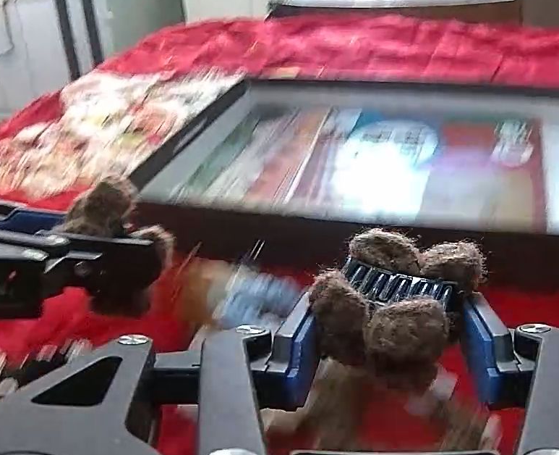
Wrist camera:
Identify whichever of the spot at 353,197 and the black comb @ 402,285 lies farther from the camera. That would be the spot at 353,197.
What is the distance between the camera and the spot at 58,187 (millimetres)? It's roughly 451 millimetres from the lens.
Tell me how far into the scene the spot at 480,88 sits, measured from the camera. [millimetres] I'd estimate 423 millimetres.
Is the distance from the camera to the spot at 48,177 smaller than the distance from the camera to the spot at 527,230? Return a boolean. False
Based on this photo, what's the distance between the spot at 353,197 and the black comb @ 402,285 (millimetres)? Roughly 229 millimetres.
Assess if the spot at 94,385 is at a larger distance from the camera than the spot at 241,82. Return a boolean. False
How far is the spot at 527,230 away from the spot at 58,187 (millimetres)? approx 381 millimetres
